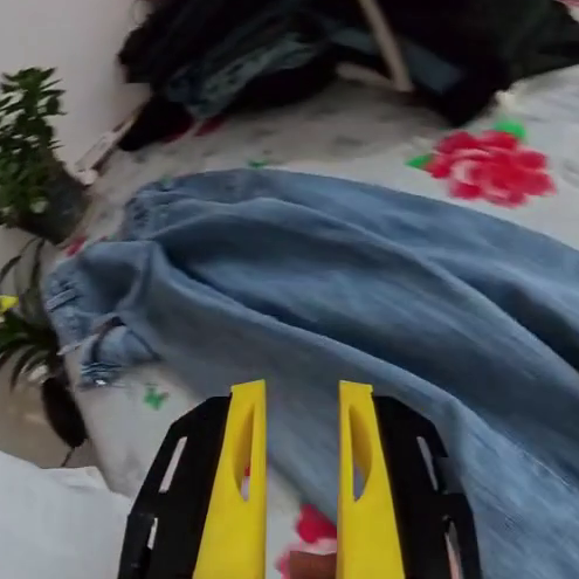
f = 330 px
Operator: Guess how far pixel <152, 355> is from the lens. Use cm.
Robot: around 36.9cm
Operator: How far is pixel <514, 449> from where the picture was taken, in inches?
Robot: around 6.6in
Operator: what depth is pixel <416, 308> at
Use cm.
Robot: around 22.4cm
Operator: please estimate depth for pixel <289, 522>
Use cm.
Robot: around 21.7cm
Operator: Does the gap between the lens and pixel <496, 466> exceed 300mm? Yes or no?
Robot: no
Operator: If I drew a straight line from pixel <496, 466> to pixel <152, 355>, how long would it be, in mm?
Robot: around 366mm
